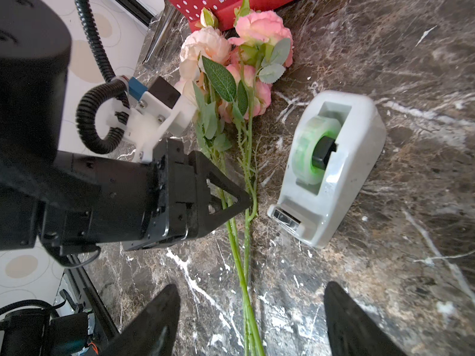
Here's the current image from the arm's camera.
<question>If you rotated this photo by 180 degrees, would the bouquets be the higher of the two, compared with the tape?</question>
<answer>no</answer>
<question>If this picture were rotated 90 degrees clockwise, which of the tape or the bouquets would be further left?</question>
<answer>the tape</answer>
